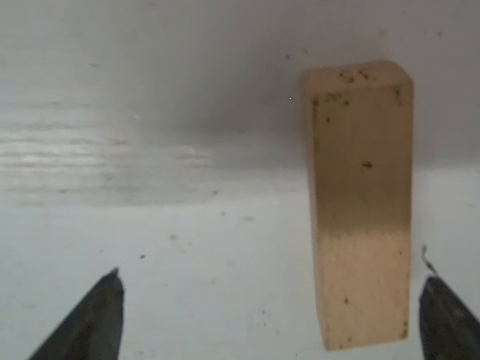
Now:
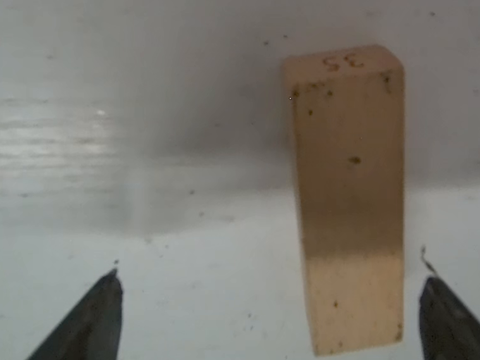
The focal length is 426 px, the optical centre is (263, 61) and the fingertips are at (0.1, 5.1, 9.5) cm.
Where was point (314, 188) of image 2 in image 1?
[329, 190]
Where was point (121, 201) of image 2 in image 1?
[150, 199]
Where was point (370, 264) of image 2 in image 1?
[379, 262]
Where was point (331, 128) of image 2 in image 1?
[346, 135]
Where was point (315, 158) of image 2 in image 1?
[331, 162]
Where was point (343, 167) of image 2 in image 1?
[356, 171]
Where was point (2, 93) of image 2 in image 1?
[48, 96]
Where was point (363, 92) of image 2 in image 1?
[376, 102]
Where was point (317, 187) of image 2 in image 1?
[331, 189]
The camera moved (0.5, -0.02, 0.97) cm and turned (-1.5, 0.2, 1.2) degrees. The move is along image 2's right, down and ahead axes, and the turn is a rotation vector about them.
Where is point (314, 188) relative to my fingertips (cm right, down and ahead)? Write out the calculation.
Same point in image 1: (329, 190)
Lens distortion: small, but non-square pixels can throw off triangulation
Depth by eye ≈ 9.5 cm
Right of the camera ≈ 1.2 cm
Down from the camera ≈ 2.7 cm
From the fingertips = (right, down, depth) − fingertips = (1.2, 2.7, 9.5) − (0.1, 5.1, 9.5) = (1.1, -2.4, 0.0) cm
If I closed now, would that point be between the fingertips? no
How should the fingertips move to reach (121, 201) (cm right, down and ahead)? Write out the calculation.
Same point in image 1: (150, 199)
Lens distortion: small
Without the rotation = (150, 199) rotated by (1.5, -0.2, -1.2) degrees = (152, 189)
Disparity in x = 152 − 121 = 31 px
Pixels from centre = 152 − 263 = -111 px
Depth = (focal length × move right − pixels from centre × move ahead) ÷ disparity = (426 × 0.5 − (-111) × 0.97) ÷ 31 = (213 − (-107.67)) ÷ 31 = 320.67 ÷ 31 = 10.3 cm
Right of the camera ≈ -3.5 cm
Down from the camera ≈ 3.2 cm
From the fingertips = (right, down, depth) − fingertips = (-3.5, 3.2, 10.3) − (0.1, 5.1, 9.5) = (-3.6, -1.9, 0.8) cm
If I closed now, would that point be between the fingertips? no
